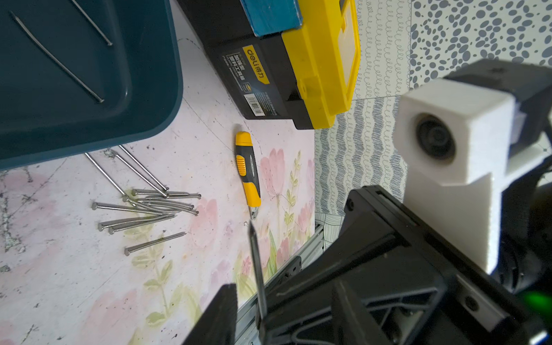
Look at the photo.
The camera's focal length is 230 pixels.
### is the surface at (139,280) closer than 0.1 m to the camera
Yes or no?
no

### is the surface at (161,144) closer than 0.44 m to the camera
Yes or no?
yes

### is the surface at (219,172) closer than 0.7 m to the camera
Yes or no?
yes

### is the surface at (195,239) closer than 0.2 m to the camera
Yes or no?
no

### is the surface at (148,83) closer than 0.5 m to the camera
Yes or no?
yes

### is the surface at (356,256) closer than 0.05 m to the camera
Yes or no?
no

